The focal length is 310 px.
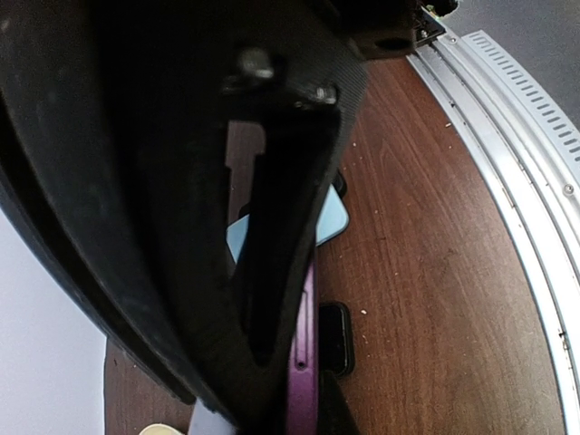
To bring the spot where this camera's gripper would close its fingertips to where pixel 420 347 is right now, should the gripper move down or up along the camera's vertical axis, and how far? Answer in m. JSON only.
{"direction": "down", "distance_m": 0.053}

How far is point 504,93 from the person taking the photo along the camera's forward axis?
27.9 cm

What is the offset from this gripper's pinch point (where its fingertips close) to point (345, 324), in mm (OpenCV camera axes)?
(44, 40, 184)

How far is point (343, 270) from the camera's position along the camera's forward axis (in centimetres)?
31.3

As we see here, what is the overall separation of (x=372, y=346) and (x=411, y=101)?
11.67 inches

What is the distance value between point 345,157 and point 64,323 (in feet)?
2.024

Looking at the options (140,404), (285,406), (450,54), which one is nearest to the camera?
(285,406)

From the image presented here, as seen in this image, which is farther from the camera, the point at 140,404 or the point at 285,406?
the point at 140,404

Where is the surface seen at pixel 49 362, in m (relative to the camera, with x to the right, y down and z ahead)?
(-0.481, 0.262, 0.415)

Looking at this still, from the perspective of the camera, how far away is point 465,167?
28.1 cm

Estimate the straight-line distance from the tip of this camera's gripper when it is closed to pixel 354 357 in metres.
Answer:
0.193

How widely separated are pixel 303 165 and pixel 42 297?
66.7 cm

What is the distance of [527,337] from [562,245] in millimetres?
87

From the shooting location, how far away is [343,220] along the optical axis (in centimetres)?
32.3

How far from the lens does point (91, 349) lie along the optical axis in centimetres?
50.4

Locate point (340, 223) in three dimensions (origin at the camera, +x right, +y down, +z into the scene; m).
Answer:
(0.045, -0.004, 0.324)

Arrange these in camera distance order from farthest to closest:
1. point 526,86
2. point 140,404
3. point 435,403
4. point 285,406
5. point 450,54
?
point 140,404 → point 450,54 → point 526,86 → point 435,403 → point 285,406

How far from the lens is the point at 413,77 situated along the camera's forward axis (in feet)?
1.200

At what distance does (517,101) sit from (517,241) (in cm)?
17.1

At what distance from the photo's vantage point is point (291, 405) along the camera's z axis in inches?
2.44

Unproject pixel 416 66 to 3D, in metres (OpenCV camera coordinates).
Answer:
(0.167, -0.226, 0.370)

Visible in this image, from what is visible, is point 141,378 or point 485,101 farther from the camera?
point 141,378

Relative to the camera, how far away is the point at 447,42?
35.4 centimetres

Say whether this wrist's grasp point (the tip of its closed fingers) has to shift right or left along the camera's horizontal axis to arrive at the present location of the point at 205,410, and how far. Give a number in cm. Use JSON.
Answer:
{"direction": "left", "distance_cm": 2.2}

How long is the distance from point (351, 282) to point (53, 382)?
58.6 cm

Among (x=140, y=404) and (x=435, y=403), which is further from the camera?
(x=140, y=404)

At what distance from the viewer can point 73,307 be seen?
508mm
